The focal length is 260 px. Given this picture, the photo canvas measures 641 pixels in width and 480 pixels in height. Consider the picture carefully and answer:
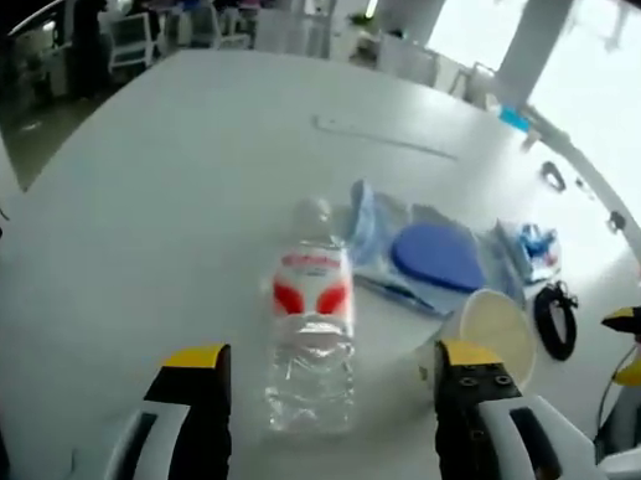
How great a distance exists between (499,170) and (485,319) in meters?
0.517

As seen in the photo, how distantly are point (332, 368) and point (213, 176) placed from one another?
0.234 metres

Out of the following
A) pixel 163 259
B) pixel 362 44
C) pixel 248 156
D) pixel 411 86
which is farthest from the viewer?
pixel 362 44

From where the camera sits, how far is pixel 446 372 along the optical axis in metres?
0.077

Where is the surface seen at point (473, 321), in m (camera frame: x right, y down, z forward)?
(0.093, 0.051, 0.136)

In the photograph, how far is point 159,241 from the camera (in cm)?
20.5

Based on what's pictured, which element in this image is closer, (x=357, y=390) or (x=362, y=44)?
(x=357, y=390)

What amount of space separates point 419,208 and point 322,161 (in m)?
0.137

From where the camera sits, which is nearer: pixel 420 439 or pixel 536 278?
pixel 420 439

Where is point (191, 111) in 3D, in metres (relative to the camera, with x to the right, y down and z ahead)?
(-0.216, -0.213, 0.363)

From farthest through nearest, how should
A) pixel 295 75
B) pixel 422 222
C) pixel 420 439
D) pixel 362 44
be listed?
pixel 362 44, pixel 295 75, pixel 422 222, pixel 420 439

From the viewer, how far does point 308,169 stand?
0.314 metres

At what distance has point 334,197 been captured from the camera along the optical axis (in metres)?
0.289

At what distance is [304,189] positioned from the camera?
28.8cm

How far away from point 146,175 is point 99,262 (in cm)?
12.2

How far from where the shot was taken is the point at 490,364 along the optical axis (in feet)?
0.250

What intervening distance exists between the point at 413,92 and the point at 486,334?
2.754ft

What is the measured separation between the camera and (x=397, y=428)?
14.9 centimetres

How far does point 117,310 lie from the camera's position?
0.510 ft

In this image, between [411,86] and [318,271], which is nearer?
[318,271]

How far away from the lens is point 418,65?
1256mm

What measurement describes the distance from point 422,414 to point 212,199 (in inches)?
10.68

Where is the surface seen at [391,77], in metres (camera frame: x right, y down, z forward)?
(0.260, -0.602, 0.819)
